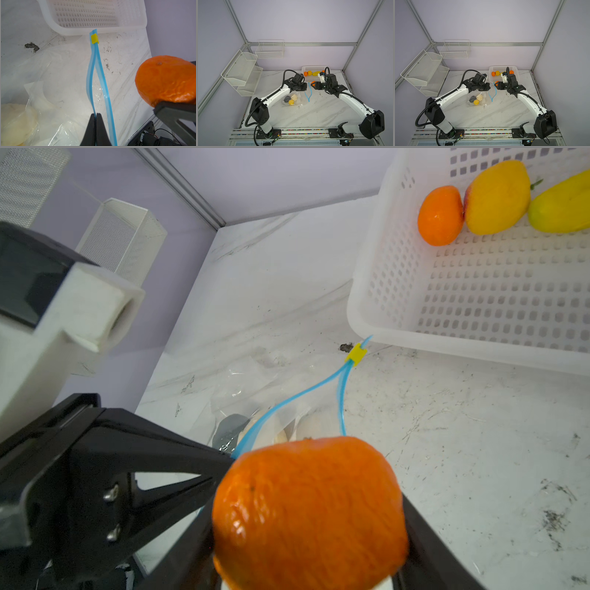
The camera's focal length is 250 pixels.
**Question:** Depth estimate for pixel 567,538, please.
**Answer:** 19.6 centimetres

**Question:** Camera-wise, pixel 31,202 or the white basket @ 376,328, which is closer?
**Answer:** The white basket @ 376,328

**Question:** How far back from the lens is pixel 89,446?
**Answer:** 11.8 centimetres

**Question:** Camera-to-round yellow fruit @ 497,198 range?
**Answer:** 24.5 centimetres

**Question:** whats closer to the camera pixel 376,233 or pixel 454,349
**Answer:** Pixel 454,349

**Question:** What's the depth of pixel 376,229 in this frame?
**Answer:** 26.4 centimetres

